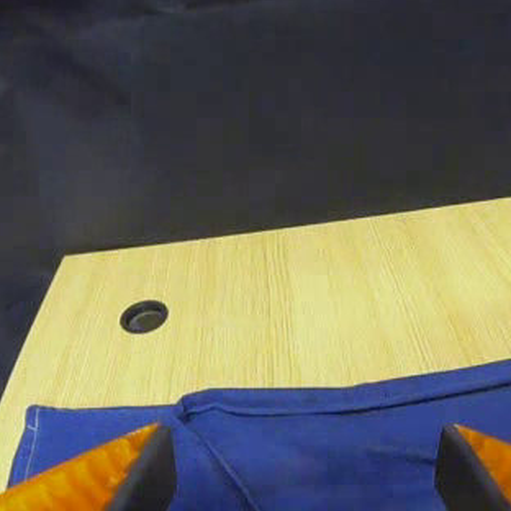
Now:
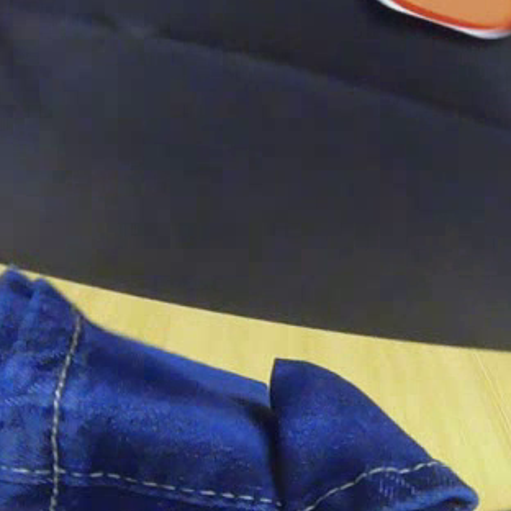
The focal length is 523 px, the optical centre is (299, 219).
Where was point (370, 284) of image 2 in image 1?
[448, 159]
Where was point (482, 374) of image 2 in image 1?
out of view
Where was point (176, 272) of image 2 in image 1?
[282, 202]
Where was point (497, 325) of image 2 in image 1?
out of view
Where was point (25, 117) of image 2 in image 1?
[106, 111]
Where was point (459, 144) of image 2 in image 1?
[468, 17]
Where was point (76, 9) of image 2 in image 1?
[115, 9]
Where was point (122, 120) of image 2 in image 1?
[189, 85]
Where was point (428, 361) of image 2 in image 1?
out of view
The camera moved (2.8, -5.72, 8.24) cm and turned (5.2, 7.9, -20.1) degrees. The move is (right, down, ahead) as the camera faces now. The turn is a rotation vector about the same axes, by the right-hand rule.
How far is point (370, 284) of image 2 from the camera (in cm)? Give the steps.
Same point in image 1: (448, 159)
Lens distortion: too large to triangulate
Depth: about 59.5 cm
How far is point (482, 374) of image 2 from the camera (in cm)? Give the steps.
Same point in image 1: out of view, so can't triangulate
Depth: about 62.6 cm
